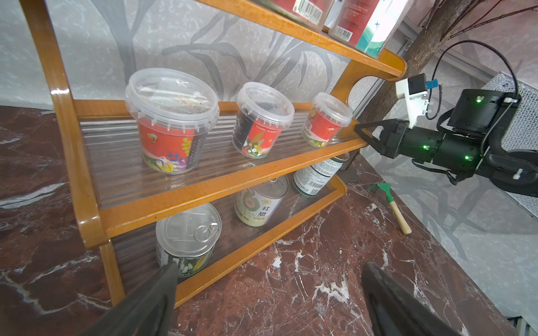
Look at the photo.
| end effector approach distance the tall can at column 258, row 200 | 17.9 cm |
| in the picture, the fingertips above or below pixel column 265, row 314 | above |
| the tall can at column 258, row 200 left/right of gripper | left |
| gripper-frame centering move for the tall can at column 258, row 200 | left 1.4 cm; down 8.8 cm |
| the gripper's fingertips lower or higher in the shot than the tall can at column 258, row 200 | lower |
